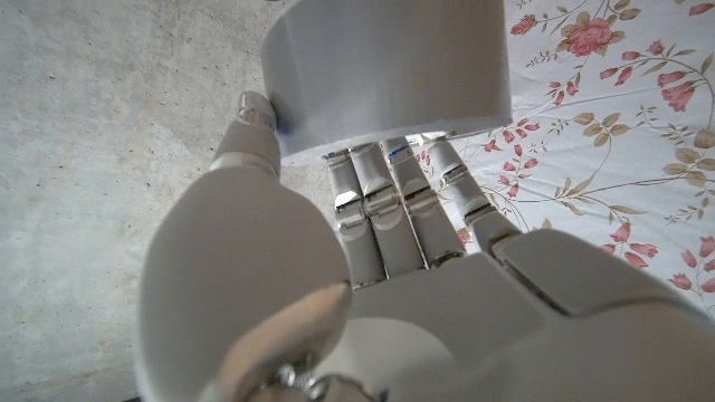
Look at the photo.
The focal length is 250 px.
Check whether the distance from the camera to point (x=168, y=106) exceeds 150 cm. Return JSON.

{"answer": false}

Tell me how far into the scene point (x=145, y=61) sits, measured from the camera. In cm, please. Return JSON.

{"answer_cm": 61.4}

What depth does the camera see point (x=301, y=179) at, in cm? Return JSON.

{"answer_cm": 98.9}

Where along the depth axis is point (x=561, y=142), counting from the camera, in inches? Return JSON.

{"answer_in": 17.6}

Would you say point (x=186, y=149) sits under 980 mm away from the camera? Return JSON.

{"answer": true}

